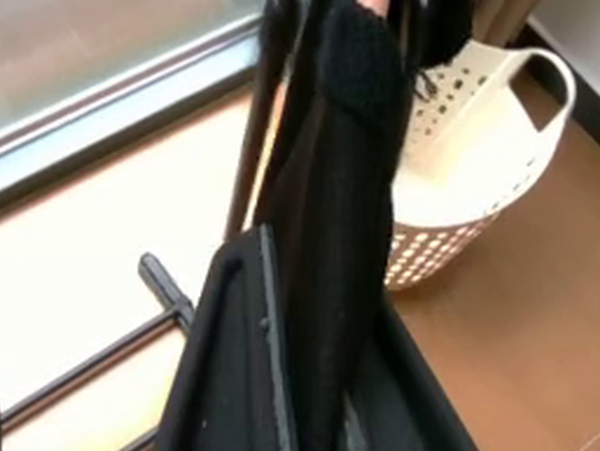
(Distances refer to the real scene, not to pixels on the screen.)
measured distance pixel (22, 176) to pixel (120, 403)	0.5 m
closest to lens, pixel (456, 260) or pixel (1, 309)	pixel (1, 309)
front-most of pixel (22, 176), pixel (19, 405)	pixel (19, 405)
line length pixel (108, 410) to pixel (1, 309)	0.3 m
point-to-point distance pixel (234, 75)–pixel (456, 260)	0.6 m
camera proximity pixel (234, 75) vs pixel (120, 403)	pixel (120, 403)
